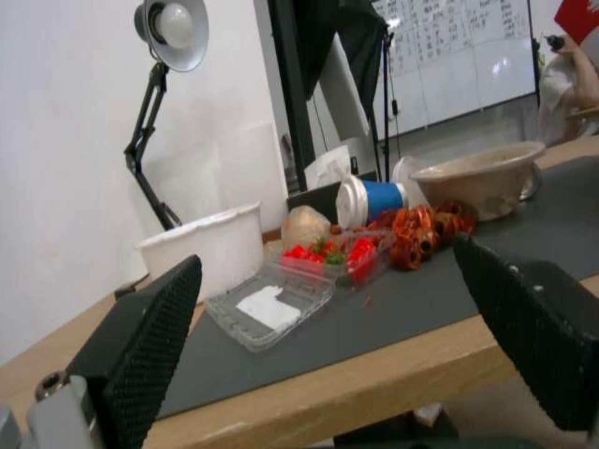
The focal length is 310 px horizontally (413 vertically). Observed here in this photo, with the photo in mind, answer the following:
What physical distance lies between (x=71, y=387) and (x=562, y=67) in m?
2.276

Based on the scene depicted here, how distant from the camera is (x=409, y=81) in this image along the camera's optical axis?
2.558 meters

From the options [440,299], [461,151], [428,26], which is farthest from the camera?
[461,151]

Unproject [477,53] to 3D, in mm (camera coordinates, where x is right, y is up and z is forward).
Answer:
(1478, 1121, 2555)

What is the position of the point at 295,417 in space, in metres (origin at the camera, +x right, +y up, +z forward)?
(-0.004, -0.093, 0.200)

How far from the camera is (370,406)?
0.201 meters

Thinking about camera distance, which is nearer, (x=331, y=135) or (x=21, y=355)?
(x=21, y=355)

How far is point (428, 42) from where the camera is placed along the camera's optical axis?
2529 millimetres

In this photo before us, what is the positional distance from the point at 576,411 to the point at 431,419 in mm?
1195

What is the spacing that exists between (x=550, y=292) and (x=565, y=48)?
215.9cm

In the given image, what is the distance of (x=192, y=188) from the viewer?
82.2 centimetres

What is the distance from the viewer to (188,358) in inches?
12.22

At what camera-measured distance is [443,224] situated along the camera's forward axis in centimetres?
37.6

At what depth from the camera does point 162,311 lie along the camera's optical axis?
3.52 inches

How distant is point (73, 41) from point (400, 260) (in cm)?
90.7

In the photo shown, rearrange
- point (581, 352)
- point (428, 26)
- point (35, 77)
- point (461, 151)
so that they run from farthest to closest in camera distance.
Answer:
point (461, 151), point (428, 26), point (35, 77), point (581, 352)

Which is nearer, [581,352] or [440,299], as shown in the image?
[581,352]

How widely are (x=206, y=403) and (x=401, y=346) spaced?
153 mm

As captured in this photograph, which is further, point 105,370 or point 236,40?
point 236,40

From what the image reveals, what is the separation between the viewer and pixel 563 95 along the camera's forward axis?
63.81 inches

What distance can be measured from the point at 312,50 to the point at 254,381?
1.073 metres

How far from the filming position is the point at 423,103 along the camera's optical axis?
2584mm

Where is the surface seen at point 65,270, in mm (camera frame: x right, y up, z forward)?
(-658, -84, 831)
